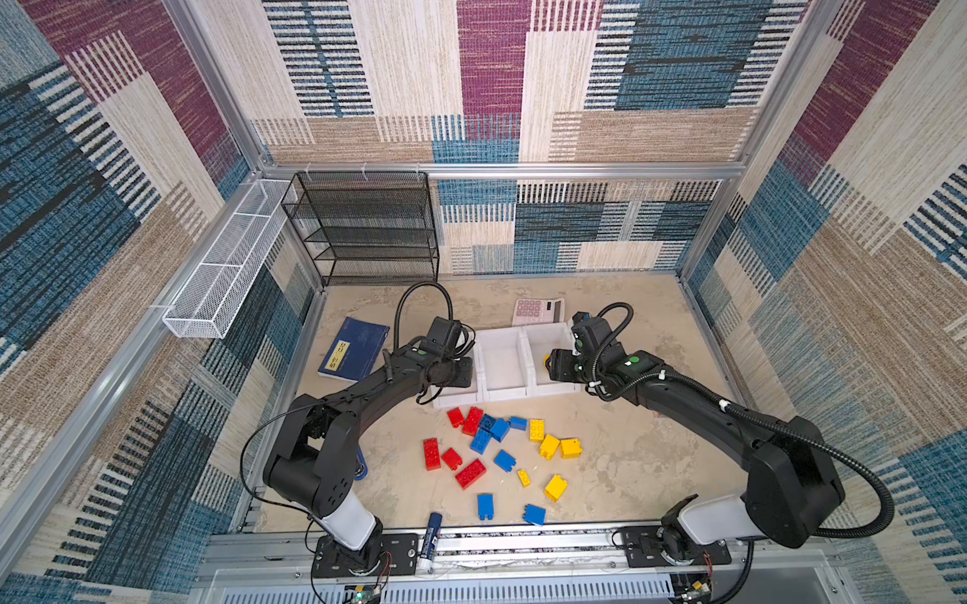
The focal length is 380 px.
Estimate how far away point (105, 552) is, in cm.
56.3
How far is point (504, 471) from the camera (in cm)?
85.0
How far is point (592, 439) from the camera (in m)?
0.890
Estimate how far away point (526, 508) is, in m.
0.796
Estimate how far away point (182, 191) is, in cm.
71.6
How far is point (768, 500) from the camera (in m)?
0.441
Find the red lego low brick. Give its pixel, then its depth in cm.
(475, 469), 83.5 cm
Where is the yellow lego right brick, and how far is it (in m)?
(570, 448), 0.856 m
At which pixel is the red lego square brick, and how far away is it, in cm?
(456, 418), 91.4 cm
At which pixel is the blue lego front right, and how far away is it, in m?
(533, 514), 0.794 m
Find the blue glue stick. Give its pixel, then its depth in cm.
(435, 519), 78.3 cm
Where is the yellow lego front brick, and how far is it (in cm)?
(557, 485), 80.7 cm
